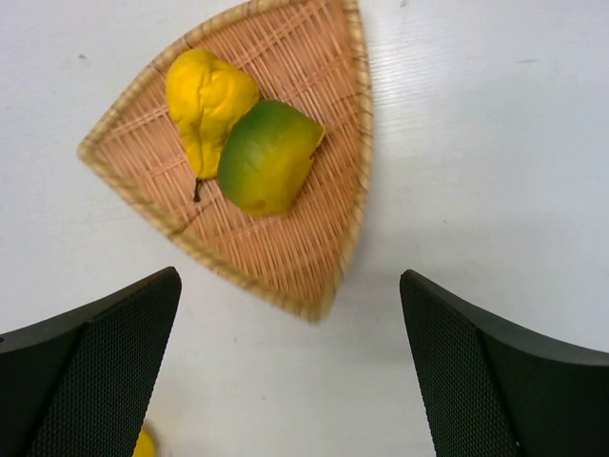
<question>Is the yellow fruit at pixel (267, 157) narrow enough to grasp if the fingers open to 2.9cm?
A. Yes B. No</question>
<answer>B</answer>
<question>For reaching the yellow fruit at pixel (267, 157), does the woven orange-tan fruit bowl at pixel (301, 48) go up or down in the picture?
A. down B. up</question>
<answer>A</answer>
